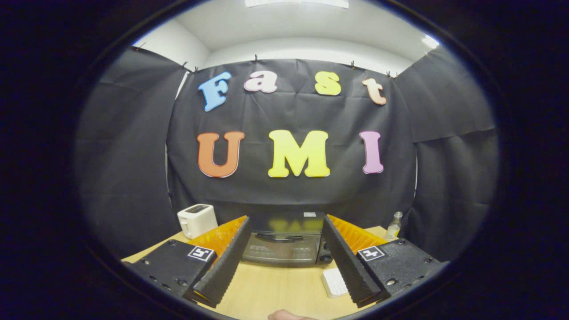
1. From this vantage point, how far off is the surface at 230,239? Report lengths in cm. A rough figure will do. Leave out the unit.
9
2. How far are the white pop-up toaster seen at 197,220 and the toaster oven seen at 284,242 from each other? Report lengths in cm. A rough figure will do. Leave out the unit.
41
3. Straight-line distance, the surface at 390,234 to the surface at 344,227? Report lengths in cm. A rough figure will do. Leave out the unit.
57
